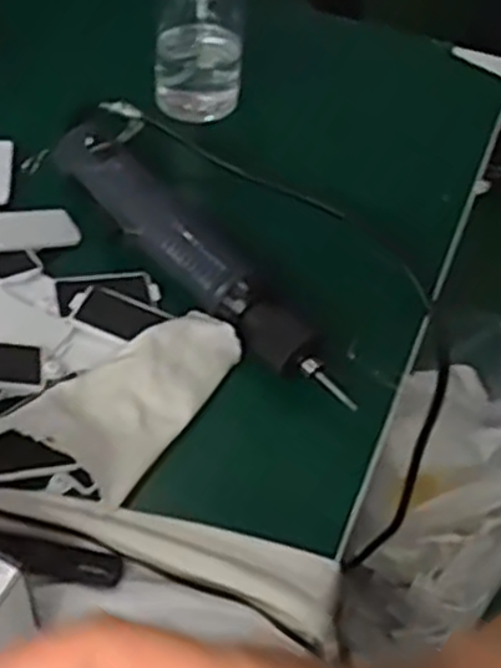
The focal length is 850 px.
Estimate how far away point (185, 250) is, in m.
0.499
